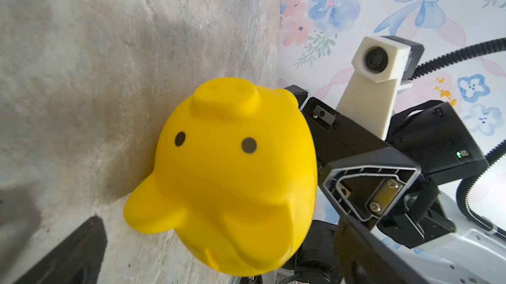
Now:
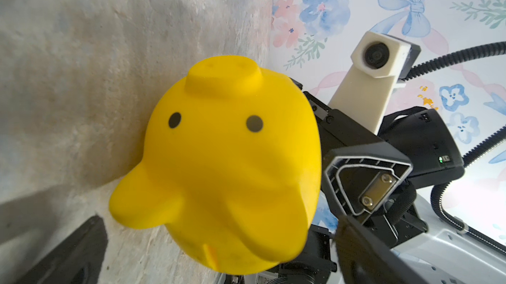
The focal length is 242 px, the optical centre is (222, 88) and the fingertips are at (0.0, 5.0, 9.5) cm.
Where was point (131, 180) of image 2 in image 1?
[142, 191]
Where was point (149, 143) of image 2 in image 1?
[159, 159]
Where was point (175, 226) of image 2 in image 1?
[182, 231]
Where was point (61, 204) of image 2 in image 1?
[88, 212]
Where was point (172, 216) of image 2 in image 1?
[178, 223]
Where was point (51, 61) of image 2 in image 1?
[75, 94]
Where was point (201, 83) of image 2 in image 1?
[204, 106]
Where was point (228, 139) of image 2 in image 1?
[226, 159]
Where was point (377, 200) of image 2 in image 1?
[385, 205]
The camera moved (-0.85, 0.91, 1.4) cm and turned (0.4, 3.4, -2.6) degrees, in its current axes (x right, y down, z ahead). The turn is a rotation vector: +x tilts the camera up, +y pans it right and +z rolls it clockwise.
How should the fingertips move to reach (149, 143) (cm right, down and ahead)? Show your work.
Same point in image 1: (159, 159)
Lens distortion: small, but non-square pixels can throw off triangulation
Depth ~ 11.1 cm
Right of the camera = (x - centre x) * depth / focal length = (149 - 222) * 11.1 / 242 = -3.3 cm
Down from the camera = (y - centre y) * depth / focal length = (143 - 88) * 11.1 / 242 = 2.5 cm
From the fingertips = (right, down, depth) - fingertips = (-3.3, 2.5, 11.1) - (0.0, 5.0, 9.5) = (-3.3, -2.5, 1.6) cm
Between the fingers? no
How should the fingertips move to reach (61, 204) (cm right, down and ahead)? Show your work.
Same point in image 1: (88, 212)
Lens distortion: small
Without the rotation = (88, 212) rotated by (-0.4, -3.4, 2.6) degrees = (62, 212)
Parallax in y = 212 - 204 = 8 px, too small to triangulate
Depth ~ 9.3 cm
Right of the camera ~ -6.2 cm
Down from the camera ~ 4.2 cm
From the fingertips = (right, down, depth) - fingertips = (-6.2, 4.2, 9.3) - (0.0, 5.0, 9.5) = (-6.2, -0.8, -0.2) cm
Between the fingers? no
